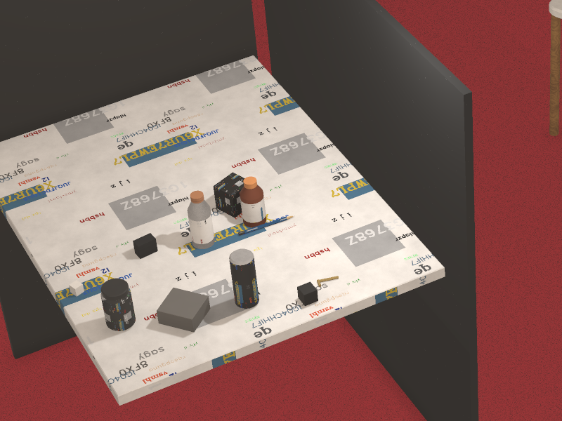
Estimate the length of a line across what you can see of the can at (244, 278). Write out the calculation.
Actual size ≈ 5.3 cm
Opposite edges: (231, 280), (256, 277)
Size in pixels = √((256 − 231)² + (280 − 277)²) = 25 px
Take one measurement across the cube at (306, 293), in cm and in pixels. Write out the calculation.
Actual size ≈ 4.6 cm
Opposite edges: (303, 284), (311, 303)
Size in pixels = √((311 − 303)² + (303 − 284)²) = 21 px
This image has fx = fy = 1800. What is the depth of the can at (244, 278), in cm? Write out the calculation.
Depth = focal length × actual size ÷ size in pixels = 1800 × 5.3 ÷ 25 = 381.6 cm
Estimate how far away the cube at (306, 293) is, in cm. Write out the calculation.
Depth = focal length × actual size ÷ size in pixels = 1800 × 4.6 ÷ 21 = 394.3 cm
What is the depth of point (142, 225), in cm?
415.3
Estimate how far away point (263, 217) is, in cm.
410.7
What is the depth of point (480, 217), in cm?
517.4
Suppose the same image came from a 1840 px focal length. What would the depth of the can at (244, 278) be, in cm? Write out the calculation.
Depth = focal length × actual size ÷ size in pixels = 1840 × 5.3 ÷ 25 = 390.1 cm
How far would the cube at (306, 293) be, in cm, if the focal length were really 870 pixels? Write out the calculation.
Depth = focal length × actual size ÷ size in pixels = 870 × 4.6 ÷ 21 = 190.6 cm
